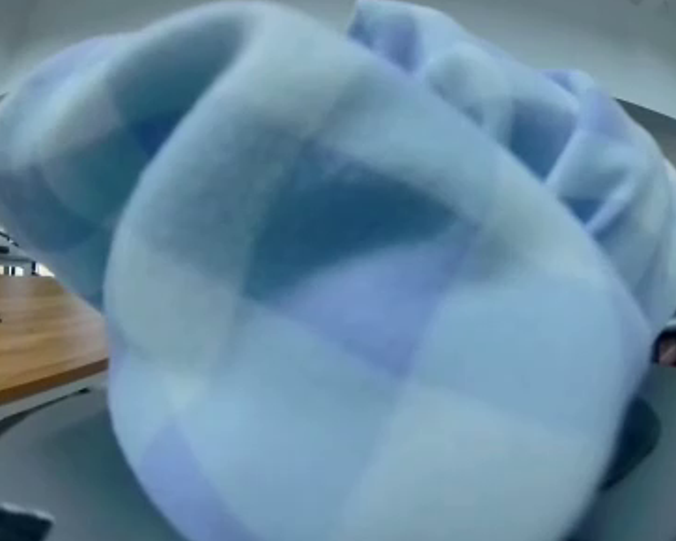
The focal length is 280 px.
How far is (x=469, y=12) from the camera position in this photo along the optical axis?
103.5 cm

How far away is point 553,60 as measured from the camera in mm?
955

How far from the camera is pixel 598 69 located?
35.36 inches

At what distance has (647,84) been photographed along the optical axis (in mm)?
823

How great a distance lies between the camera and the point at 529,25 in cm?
97.1

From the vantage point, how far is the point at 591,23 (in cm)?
87.4

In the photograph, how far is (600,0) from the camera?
0.82 meters

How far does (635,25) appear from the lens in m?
0.78
